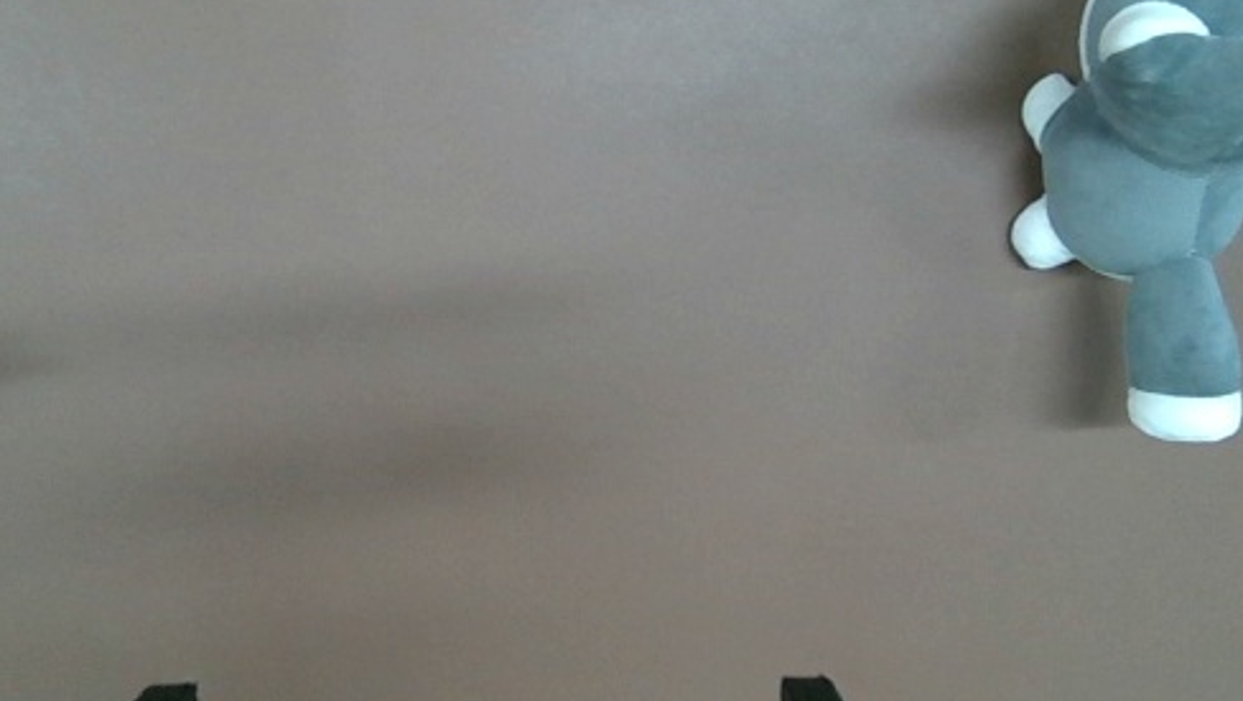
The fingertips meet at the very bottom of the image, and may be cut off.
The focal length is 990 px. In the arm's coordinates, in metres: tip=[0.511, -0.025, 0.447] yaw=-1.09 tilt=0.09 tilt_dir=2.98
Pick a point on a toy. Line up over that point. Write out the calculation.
Toy: at (1221, 34)
Where the gripper would land: (570, 298)
Offset right in the image: about 0.287 m
Offset up in the image: about 0.135 m
Image right, in the arm's axes = (cos(yaw), sin(yaw)) = (cos(-1.09), sin(-1.09)) = (0.462, -0.887)
Image up, in the arm's axes = (-sin(yaw), cos(yaw)) = (0.887, 0.462)
Move = offset right * image right + offset up * image up = 0.287 * (0.462, -0.887) + 0.135 * (0.887, 0.462) = (0.252, -0.192) m
Target = tip + move = (0.511, -0.025) + (0.252, -0.192) = (0.763, -0.217) m
Length of the move = sqrt(0.252^2 + (-0.192)^2) = 0.317 m
Lined up to begin with (within 0.02 m)? 0.317 >= 0.02, so no
